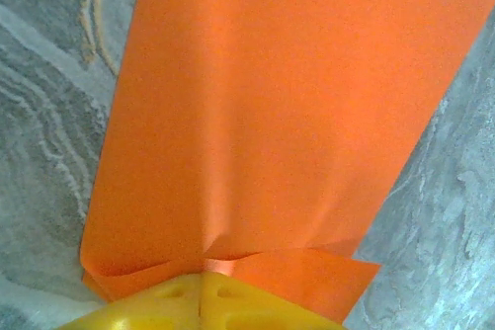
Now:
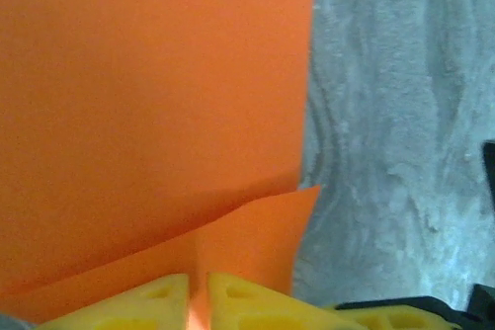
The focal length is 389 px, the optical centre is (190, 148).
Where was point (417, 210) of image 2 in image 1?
[463, 229]
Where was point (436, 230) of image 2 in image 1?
[469, 257]
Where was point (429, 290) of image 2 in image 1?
[438, 315]
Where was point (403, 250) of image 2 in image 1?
[436, 265]
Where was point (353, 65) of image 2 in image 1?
[478, 37]
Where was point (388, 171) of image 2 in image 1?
[458, 175]
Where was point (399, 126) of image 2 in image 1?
[486, 130]
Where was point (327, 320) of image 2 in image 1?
on the gripper
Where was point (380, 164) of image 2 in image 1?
[455, 164]
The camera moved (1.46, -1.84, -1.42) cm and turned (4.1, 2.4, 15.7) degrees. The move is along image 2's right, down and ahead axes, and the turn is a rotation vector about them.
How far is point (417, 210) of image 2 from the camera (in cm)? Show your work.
In image 1: (463, 229)
Lens distortion: small
Without the rotation = (463, 229) rotated by (-4.1, -2.4, -15.7) degrees = (457, 181)
Shift in x = 457 - 417 = 40 px
Pixels from centre = 457 - 190 = 267 px
Depth = (focal length * move right - pixels from centre * move ahead) / shift = (389 * 1.46 - 267 * (-1.42)) / 40 = (567.94 - (-379.14)) / 40 = 947.08 / 40 = 23.7 cm
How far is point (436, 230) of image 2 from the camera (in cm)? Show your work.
In image 1: (469, 257)
Lens distortion: small
Without the rotation = (469, 257) rotated by (-4.1, -2.4, -15.7) degrees = (471, 206)
Shift in x = 471 - 436 = 35 px
Pixels from centre = 471 - 190 = 281 px
Depth = (focal length * move right - pixels from centre * move ahead) / shift = (389 * 1.46 - 281 * (-1.42)) / 35 = (567.94 - (-399.02)) / 35 = 966.96 / 35 = 27.6 cm
